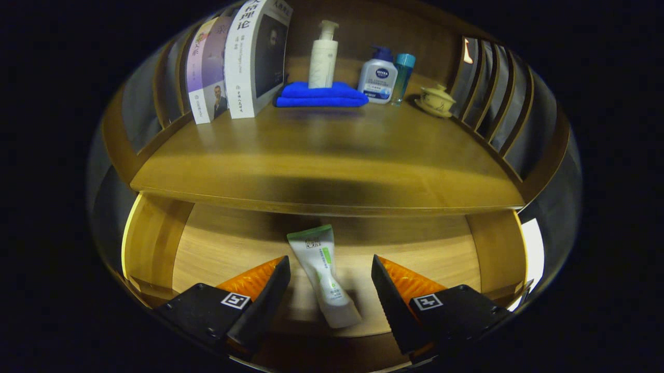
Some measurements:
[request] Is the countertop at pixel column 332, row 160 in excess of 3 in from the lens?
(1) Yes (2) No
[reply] 1
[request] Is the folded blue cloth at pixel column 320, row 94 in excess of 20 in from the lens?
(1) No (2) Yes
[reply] 1
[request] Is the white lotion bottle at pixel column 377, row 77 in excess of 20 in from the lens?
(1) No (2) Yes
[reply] 1
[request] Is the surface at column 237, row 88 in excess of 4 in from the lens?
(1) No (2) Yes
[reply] 2
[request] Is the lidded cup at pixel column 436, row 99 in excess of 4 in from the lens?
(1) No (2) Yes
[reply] 2
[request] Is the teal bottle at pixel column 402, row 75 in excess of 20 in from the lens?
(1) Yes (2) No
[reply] 2
